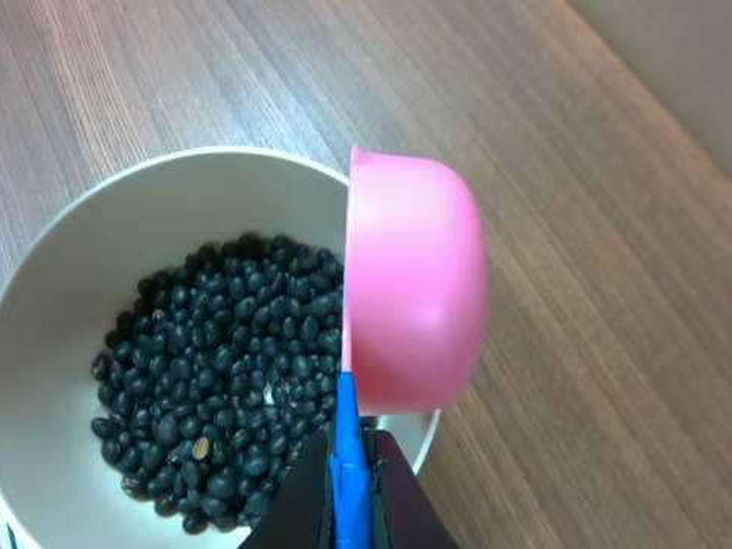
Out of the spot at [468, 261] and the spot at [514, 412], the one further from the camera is the spot at [514, 412].
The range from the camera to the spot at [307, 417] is 211 mm.
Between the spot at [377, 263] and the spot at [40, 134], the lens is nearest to the spot at [377, 263].
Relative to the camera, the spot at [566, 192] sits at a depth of 325 mm.
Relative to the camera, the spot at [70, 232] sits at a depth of 196 mm.
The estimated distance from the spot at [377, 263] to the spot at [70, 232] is 144 mm.
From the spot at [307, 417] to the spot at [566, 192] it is 224 mm.
